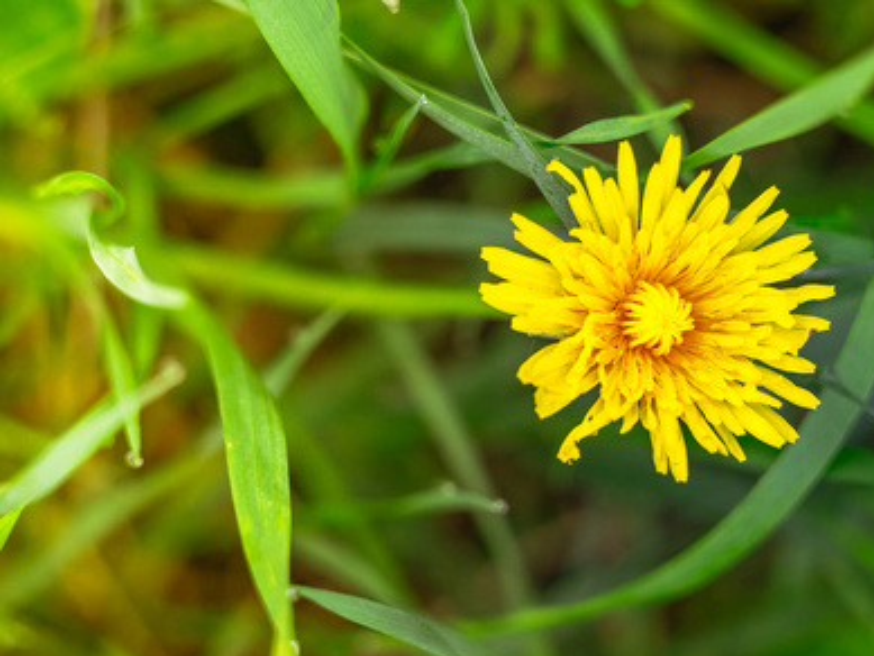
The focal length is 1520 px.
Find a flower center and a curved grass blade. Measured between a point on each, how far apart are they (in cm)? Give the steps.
Flower center: pixel (654, 317), depth ≈ 16.3 cm
Curved grass blade: pixel (466, 117), depth ≈ 18.5 cm
Offset across the image ≈ 3.2 cm
Depth offset = 18.5 − 16.3 = 2.2 cm
Distance = √(offset across the image² + depth offset²) = √(3.2² + 2.2²) = 3.9 cm
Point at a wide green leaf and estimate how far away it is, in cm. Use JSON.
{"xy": [805, 106], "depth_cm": 19.7}
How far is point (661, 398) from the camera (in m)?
0.165
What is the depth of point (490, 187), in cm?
29.5
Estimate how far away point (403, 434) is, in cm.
27.0
